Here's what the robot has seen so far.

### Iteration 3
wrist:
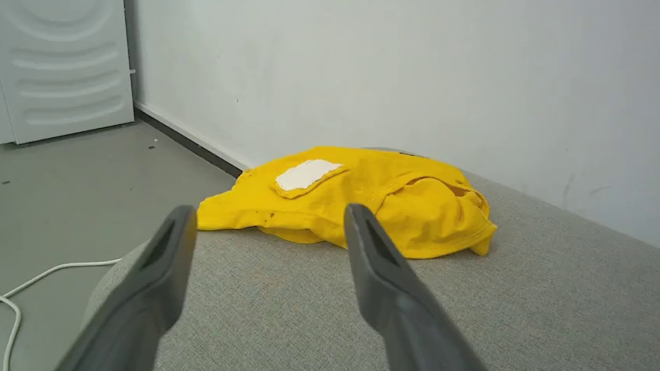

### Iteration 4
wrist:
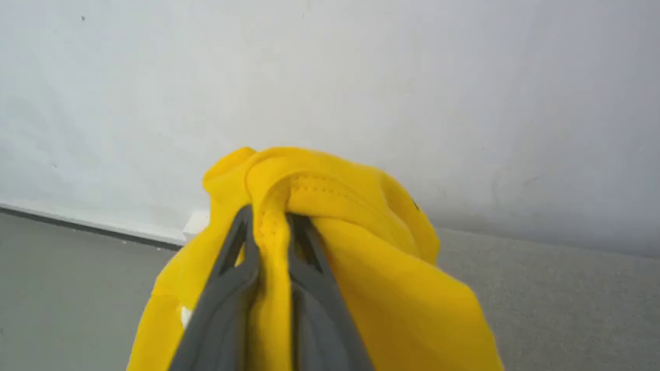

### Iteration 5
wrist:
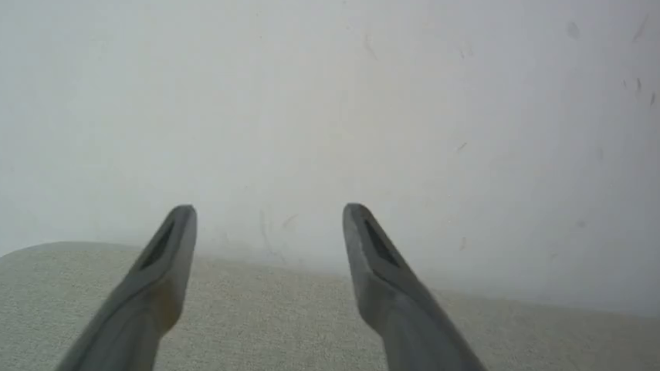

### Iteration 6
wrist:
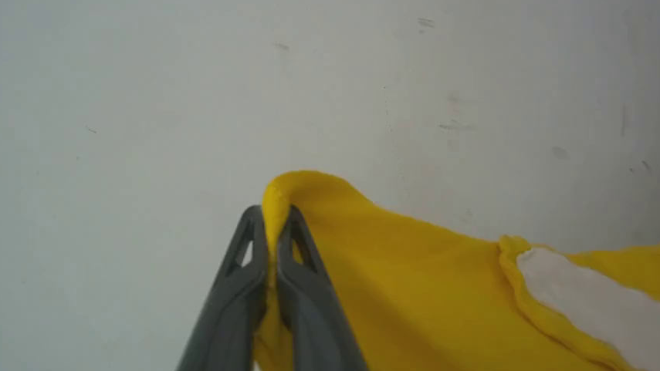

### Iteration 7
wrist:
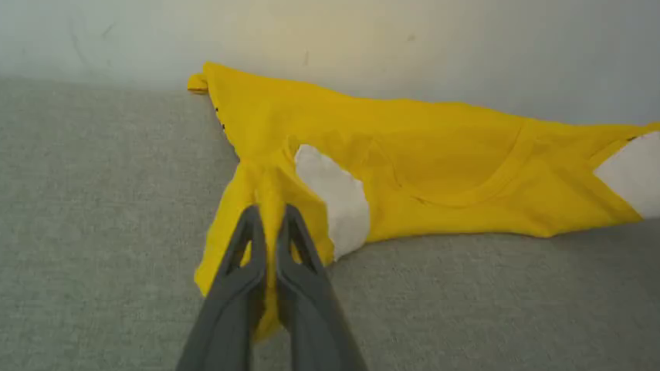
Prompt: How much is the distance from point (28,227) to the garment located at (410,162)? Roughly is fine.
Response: 9 inches

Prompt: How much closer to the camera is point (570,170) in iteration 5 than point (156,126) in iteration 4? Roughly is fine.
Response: 4 inches

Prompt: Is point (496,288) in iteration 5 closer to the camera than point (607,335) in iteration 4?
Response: no

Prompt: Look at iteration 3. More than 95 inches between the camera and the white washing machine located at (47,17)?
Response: no

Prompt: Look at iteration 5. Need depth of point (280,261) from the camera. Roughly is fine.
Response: 21 inches

